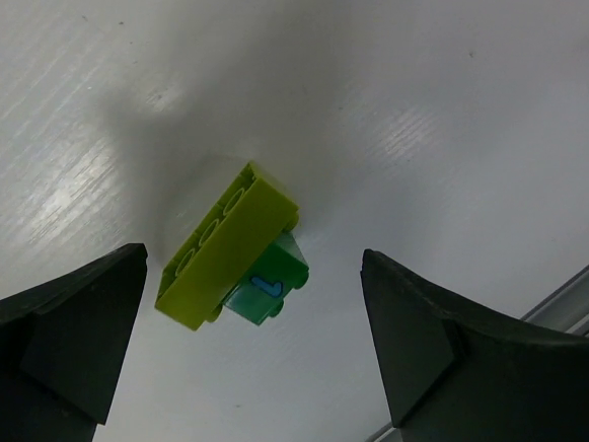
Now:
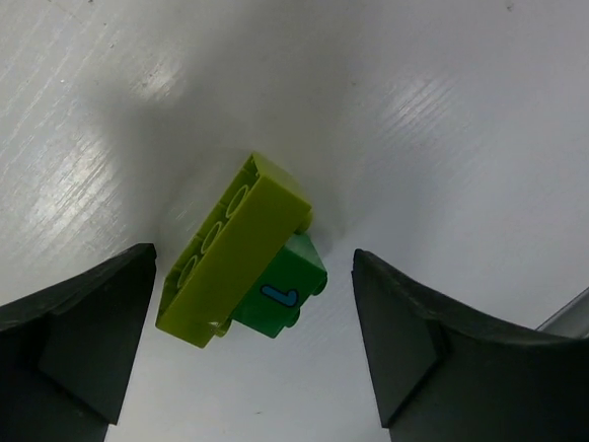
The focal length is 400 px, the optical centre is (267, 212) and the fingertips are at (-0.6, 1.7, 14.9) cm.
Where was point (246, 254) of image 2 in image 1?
[239, 247]
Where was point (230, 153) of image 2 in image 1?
[229, 161]
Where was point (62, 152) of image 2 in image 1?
[82, 149]
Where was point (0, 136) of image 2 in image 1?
[30, 131]
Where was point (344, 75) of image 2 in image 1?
[332, 100]
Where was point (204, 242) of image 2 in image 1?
[202, 237]
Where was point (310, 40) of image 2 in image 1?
[305, 68]
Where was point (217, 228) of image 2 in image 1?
[214, 224]
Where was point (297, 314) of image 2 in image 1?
[281, 304]
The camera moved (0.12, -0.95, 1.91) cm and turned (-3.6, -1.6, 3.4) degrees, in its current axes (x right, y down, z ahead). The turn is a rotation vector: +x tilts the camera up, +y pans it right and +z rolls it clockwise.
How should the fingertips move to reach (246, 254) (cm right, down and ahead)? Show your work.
Same point in image 1: (239, 247)
Lens distortion: small
Corrected for the turn = (239, 247) rotated by (3.6, 1.6, -3.4) degrees = (252, 223)
Disparity in y = 223 - 254 = -31 px
Pixels from centre = 223 - 212 = 11 px
Depth = (focal length * move down - pixels from centre * move ahead) / disparity = (400 * (-0.95) - 11 * 1.91) / (-31) = (-380 - 21.01) / (-31) = -401.01 / (-31) = 12.9 cm
Right of the camera = (x - centre x) * depth / focal length = (246 - 267) * 12.9 / 400 = -0.7 cm
Down from the camera = (y - centre y) * depth / focal length = (254 - 212) * 12.9 / 400 = 1.4 cm
Offset = (right, down, depth) - fingertips = (-0.7, 1.4, 12.9) - (-0.6, 1.7, 14.9) = (-0.1, -0.3, -2.0) cm
Between the fingers? maybe
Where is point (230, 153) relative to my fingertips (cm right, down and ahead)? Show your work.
Same point in image 1: (229, 161)
Lens distortion: small
Corrected for the turn = (229, 161) rotated by (3.6, 1.6, -3.4) degrees = (236, 137)
Disparity in y = 137 - 153 = -16 px
Pixels from centre = 137 - 212 = -75 px
Depth = (focal length * move down - pixels from centre * move ahead) / disparity = (400 * (-0.95) - (-75) * 1.91) / (-16) = (-380 - (-143.25)) / (-16) = -236.75 / (-16) = 14.8 cm
Right of the camera = (x - centre x) * depth / focal length = (230 - 267) * 14.8 / 400 = -1.4 cm
Down from the camera = (y - centre y) * depth / focal length = (153 - 212) * 14.8 / 400 = -2.2 cm
Offset = (right, down, depth) - fingertips = (-1.4, -2.2, 14.8) - (-0.6, 1.7, 14.9) = (-0.8, -3.9, -0.1) cm
Between the fingers? no
